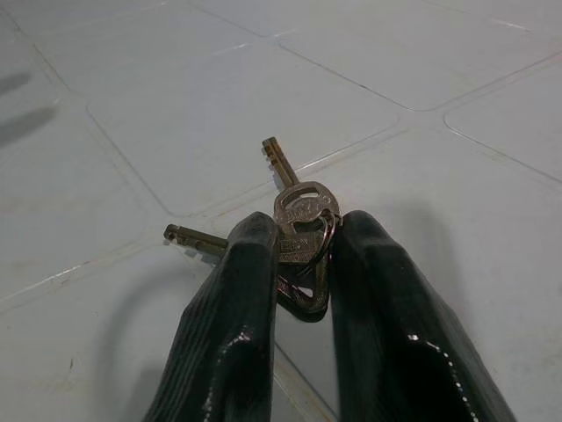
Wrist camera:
**Depth reading at the spot at pixel (x=343, y=156) (m)?**
0.132 meters

**Depth reading at the keys at (x=299, y=215) (m)?**
0.114 meters

**Depth reading at the spot at pixel (x=96, y=172) (m)?**
0.138 meters

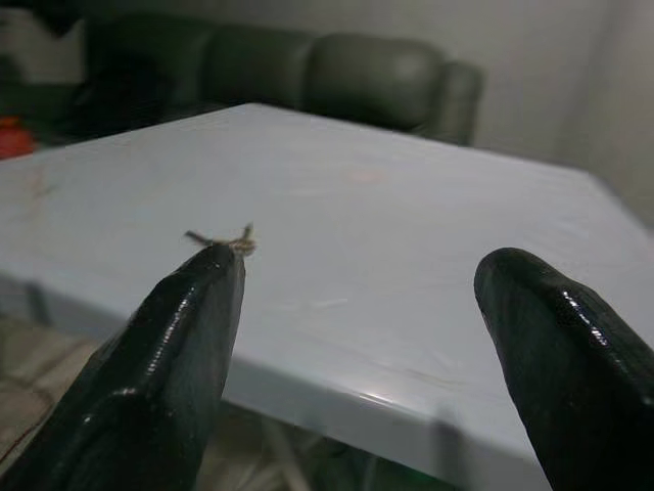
**Depth reading at the keys at (x=245, y=244) (m)?**
0.358 meters

**Depth reading at the spot at pixel (x=281, y=130) (m)?**
0.850 meters

**Depth reading at the spot at pixel (x=428, y=383) (m)?**
0.233 meters

